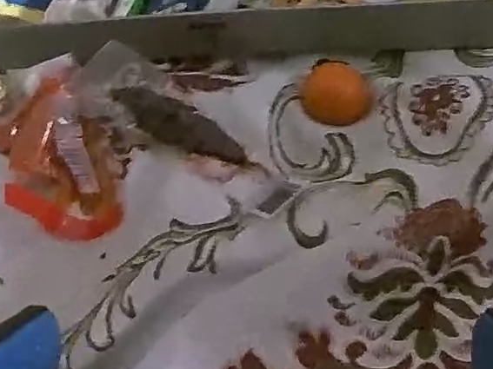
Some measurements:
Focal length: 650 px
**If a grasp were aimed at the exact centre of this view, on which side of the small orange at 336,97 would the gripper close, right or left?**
left

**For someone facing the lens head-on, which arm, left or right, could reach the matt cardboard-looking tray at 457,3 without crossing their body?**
left

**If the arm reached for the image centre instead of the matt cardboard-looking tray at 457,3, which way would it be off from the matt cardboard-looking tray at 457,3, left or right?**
left

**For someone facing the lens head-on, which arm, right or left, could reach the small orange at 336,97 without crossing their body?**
left

